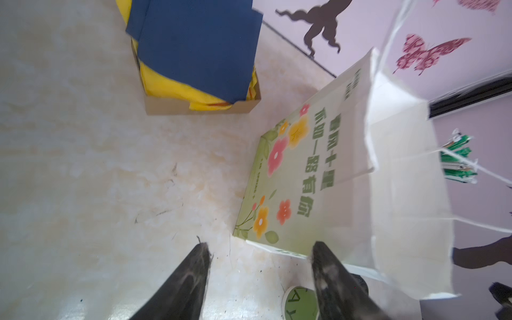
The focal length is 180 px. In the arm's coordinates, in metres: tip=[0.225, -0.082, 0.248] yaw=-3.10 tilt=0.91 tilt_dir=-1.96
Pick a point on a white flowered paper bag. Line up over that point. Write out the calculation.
White flowered paper bag: pixel (345, 186)
Spot straight below the gripper: (187, 231)
Gap right in the image: about 0.089 m
Gap up in the image: about 0.041 m
Image right, in the arm's axes = (cos(yaw), sin(yaw)) = (cos(-3.10), sin(-3.10)) = (-0.999, -0.042)
Image up, in the arm's axes = (-sin(yaw), cos(yaw)) = (0.042, -0.999)
Move = gap right * image right + gap up * image up = 0.089 * (-0.999, -0.042) + 0.041 * (0.042, -0.999) = (-0.087, -0.045) m
Target = tip + move = (0.225, -0.082) + (-0.087, -0.045) = (0.138, -0.127) m
Length of the move = sqrt((-0.087)^2 + (-0.045)^2) = 0.098 m
Lined up already (within 0.02 m)? 0.098 >= 0.02, so no
